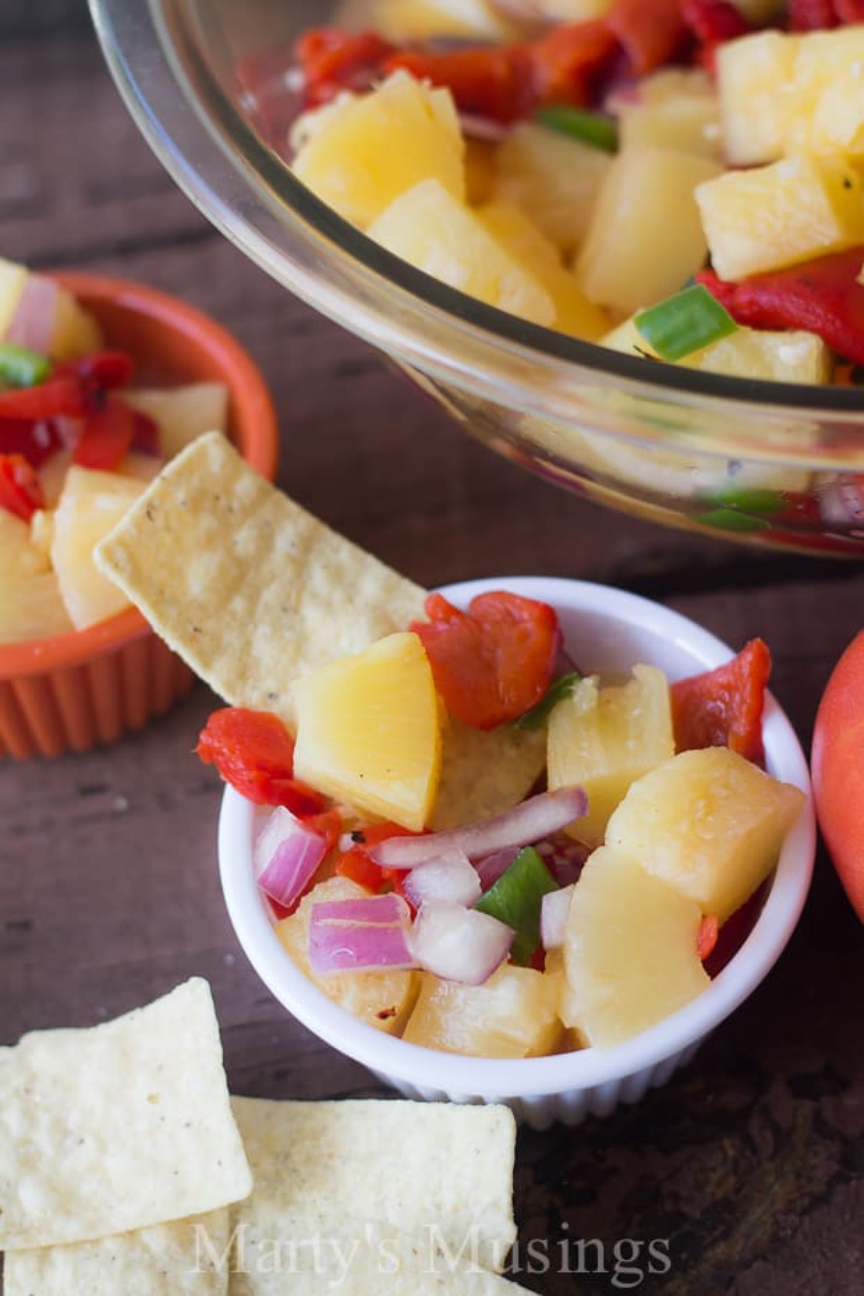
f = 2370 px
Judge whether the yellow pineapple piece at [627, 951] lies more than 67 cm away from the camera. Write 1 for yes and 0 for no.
0
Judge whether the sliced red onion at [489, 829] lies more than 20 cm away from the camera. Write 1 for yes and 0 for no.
1
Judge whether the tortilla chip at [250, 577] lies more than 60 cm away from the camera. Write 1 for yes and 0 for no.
0
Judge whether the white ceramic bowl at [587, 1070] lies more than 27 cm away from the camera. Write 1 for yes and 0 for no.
1
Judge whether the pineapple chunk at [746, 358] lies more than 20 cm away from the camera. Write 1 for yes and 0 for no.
1
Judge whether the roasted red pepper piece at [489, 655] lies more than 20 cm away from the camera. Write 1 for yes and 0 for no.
1
